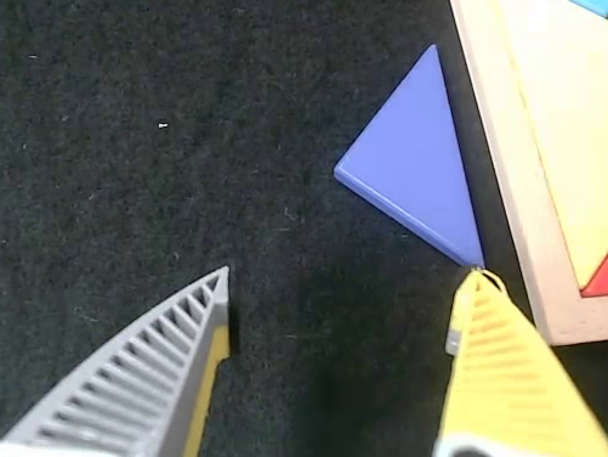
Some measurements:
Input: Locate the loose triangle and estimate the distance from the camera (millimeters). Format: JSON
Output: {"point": [415, 164], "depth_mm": 153}
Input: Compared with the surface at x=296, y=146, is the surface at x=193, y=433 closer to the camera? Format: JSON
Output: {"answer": true}
